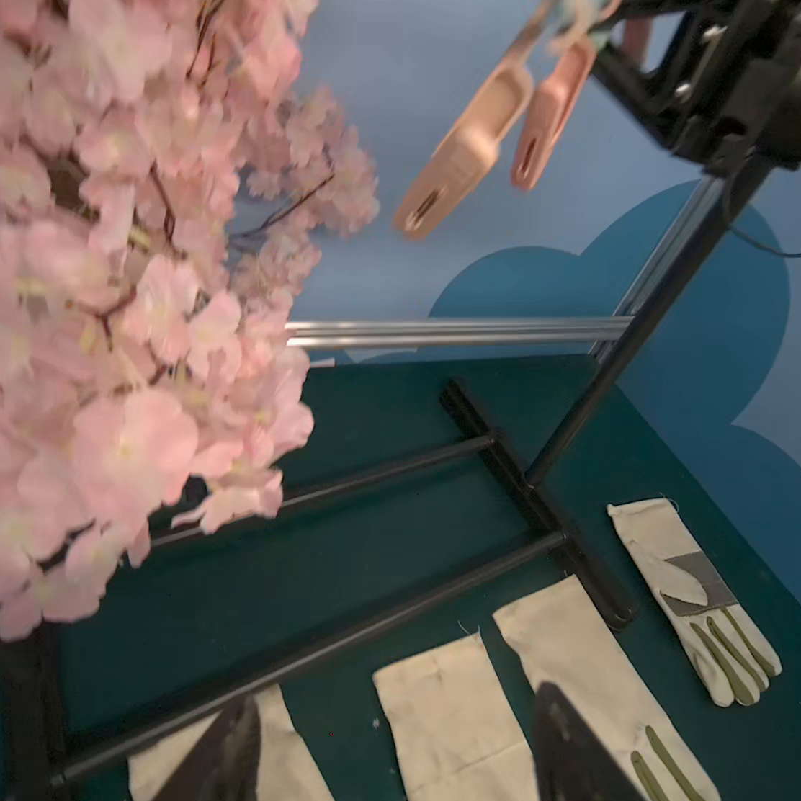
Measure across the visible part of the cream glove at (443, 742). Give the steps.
Physical span ≈ 12.1 cm
Opposite edges: (397, 756), (517, 722)
Span in the image = sqrt((517 - 397)^2 + (756 - 722)^2) = 125 px
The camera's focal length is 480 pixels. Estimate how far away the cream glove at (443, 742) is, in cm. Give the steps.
Depth = focal length * physical span / span in the image = 480 * 12.1 / 125 = 46.5 cm
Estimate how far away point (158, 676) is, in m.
0.417
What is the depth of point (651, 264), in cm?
86.5
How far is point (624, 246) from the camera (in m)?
0.824
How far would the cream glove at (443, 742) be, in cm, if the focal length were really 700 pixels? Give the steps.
Depth = focal length * physical span / span in the image = 700 * 12.1 / 125 = 67.8 cm
